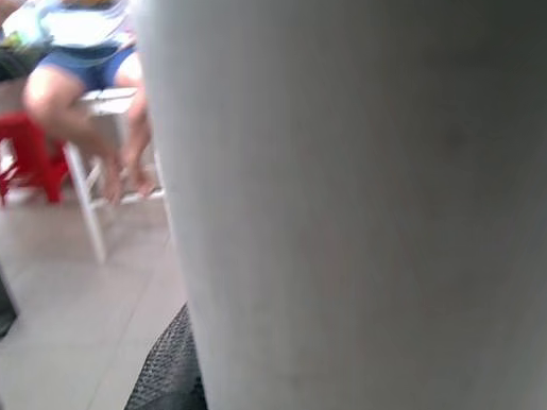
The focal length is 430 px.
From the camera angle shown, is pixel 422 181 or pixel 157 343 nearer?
pixel 422 181

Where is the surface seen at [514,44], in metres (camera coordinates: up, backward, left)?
(0.015, -0.038, -0.022)

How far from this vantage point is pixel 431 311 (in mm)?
48

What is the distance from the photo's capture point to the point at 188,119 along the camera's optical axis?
0.161 feet

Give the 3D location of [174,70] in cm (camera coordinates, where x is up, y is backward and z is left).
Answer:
(1.5, -4.8, 1.1)

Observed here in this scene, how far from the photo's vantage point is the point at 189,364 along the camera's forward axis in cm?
6.5

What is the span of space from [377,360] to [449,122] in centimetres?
3.0

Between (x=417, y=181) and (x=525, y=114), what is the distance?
12mm

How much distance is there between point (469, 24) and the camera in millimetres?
37

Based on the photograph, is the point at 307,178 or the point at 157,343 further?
the point at 157,343

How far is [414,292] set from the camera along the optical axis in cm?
4.7

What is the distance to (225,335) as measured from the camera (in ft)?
0.191

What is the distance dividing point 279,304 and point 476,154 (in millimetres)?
27

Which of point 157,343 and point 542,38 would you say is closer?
point 542,38

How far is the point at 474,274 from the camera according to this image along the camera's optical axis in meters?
0.046

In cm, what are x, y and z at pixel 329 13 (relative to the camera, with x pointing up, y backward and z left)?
(1.7, -3.8, -0.5)

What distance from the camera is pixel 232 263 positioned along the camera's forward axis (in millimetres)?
53

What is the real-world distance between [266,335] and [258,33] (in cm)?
3.5

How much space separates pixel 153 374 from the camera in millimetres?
63
